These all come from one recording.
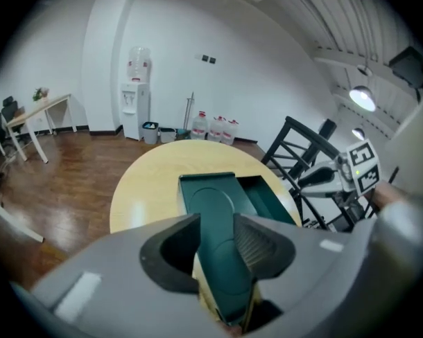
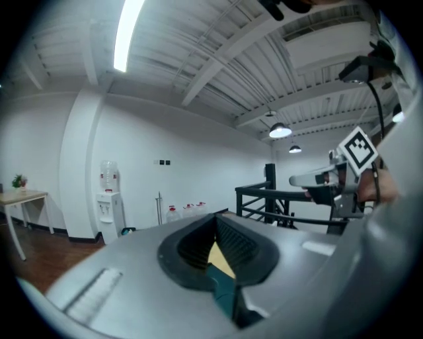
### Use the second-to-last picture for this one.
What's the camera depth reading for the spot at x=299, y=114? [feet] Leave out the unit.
6.5

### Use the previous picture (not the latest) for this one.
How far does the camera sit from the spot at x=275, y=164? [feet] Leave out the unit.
2.7

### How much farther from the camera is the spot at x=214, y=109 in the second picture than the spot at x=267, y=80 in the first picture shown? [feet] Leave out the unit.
3.6

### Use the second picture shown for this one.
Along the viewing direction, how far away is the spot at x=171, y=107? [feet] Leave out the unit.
6.0

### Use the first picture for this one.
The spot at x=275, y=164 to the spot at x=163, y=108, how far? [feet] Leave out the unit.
5.6

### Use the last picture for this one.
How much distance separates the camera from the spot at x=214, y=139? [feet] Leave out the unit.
8.1

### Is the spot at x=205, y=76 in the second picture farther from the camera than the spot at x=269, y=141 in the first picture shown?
No.

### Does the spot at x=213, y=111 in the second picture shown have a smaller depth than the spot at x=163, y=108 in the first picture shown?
No.

